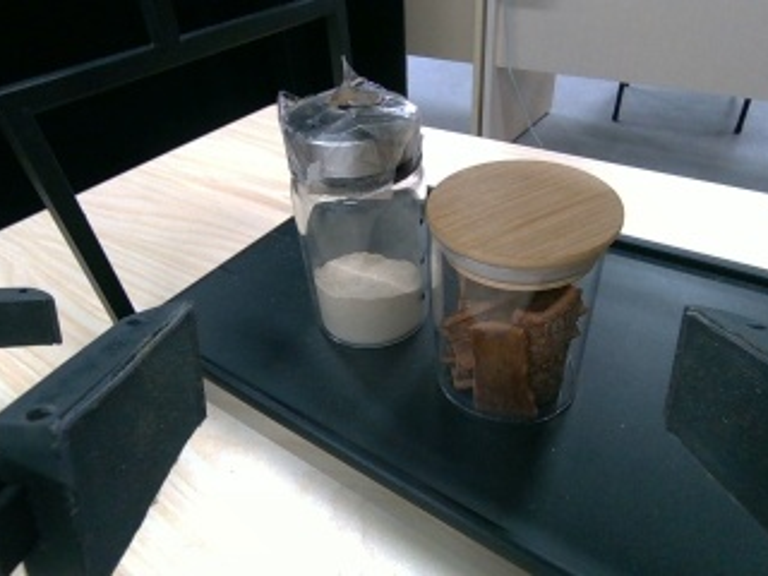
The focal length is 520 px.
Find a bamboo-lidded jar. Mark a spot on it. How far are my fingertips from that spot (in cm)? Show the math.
Where the fingertips would meet: at (424, 328), depth ≈ 11.2 cm
Bamboo-lidded jar: at (524, 214), depth ≈ 17.8 cm
Ahead = object depth − fingertip depth = 17.8 − 11.2 = 6.6 cm
Right of the fingertips ≈ 4.0 cm
Down from the fingertips ≈ -3.4 cm
Distance = √(ahead² + right² + down²) = √(6.6² + 4.0² + (-3.4)²) = 8.4 cm
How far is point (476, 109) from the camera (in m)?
1.684
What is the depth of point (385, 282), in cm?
23.1
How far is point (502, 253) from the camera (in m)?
0.163
